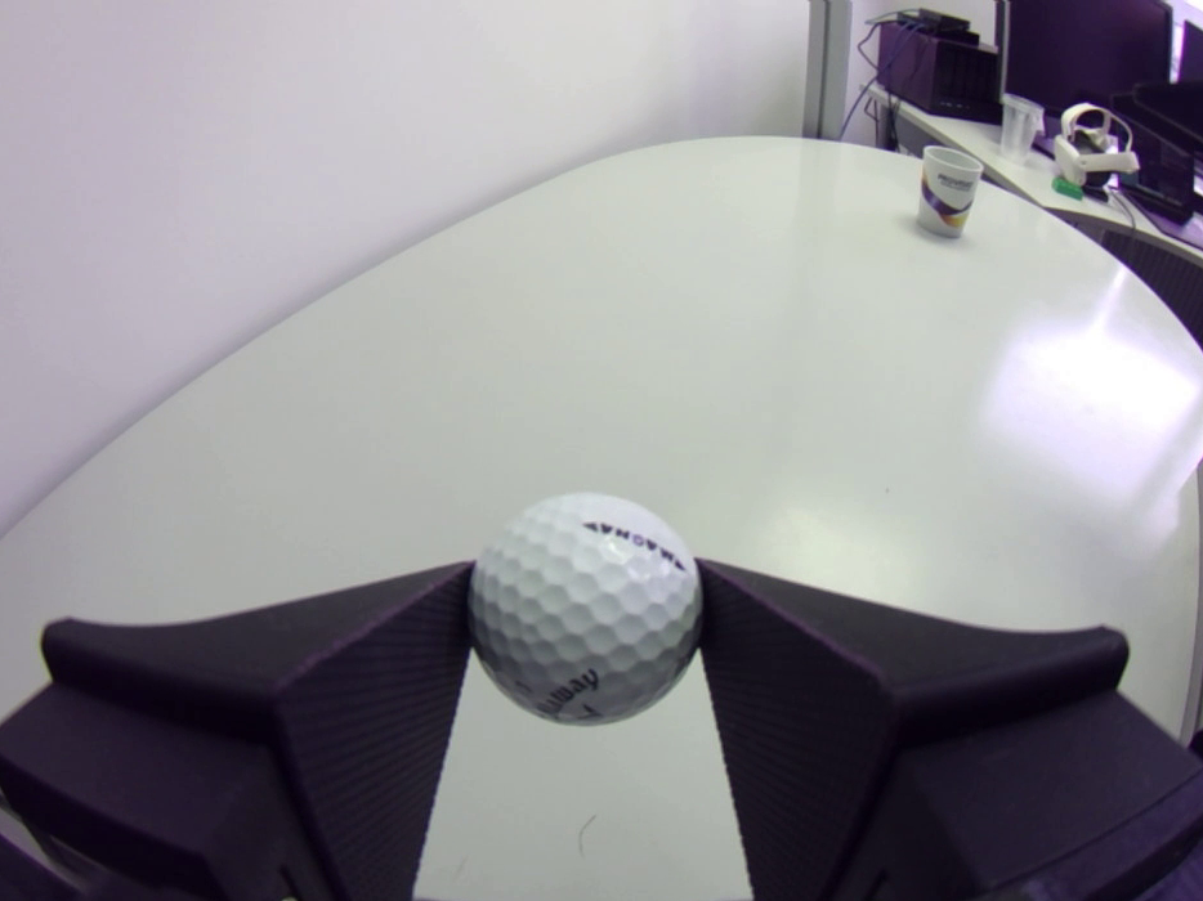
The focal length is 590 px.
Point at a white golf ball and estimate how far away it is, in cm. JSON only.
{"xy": [585, 605], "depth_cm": 10.8}
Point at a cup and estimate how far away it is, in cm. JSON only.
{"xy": [949, 191], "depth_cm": 56.8}
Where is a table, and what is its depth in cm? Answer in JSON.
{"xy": [761, 385], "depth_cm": 44.3}
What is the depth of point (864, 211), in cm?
66.0
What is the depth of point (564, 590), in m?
0.109
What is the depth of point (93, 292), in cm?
40.3
